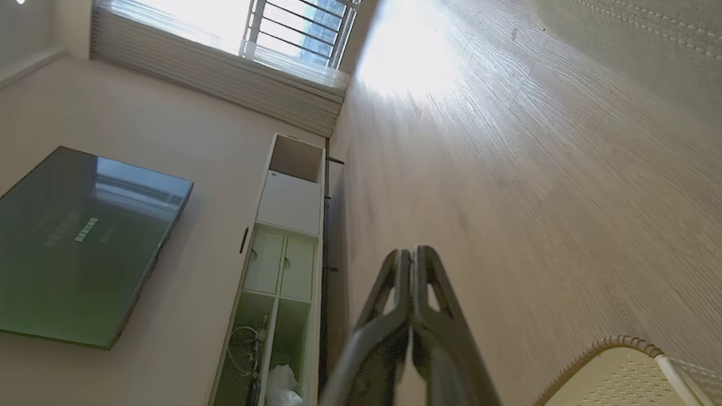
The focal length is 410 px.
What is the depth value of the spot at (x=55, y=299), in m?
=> 1.730
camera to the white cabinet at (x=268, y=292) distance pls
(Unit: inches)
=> 67.4
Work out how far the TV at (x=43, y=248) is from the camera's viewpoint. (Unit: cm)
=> 188.9
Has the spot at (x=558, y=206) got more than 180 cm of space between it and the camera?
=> no
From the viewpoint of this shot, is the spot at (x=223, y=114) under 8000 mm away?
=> yes
